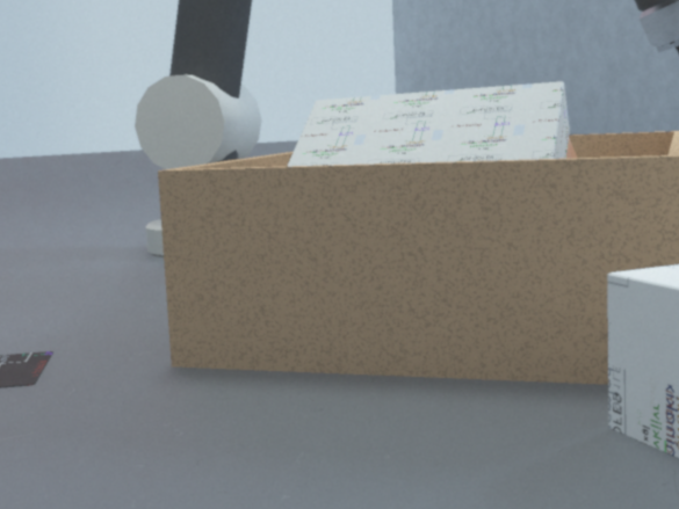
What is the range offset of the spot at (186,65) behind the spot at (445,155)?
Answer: 487 mm
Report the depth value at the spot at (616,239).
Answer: 526 mm
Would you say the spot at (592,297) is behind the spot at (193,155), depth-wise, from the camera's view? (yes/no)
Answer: no
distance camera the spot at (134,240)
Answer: 1291 mm
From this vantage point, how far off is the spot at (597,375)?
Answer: 540 mm
